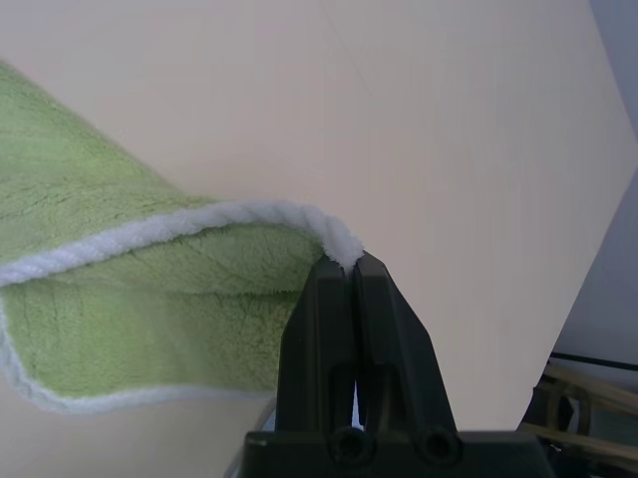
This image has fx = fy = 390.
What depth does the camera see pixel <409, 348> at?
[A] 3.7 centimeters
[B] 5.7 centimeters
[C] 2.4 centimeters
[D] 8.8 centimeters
[D]
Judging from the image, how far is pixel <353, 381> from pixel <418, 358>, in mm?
15 millimeters
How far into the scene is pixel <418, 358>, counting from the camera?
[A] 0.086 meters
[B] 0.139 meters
[A]
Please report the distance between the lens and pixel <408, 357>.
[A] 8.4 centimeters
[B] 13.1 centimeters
[A]
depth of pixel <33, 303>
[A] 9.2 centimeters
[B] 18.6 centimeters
[B]
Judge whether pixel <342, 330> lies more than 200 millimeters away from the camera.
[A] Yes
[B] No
[B]
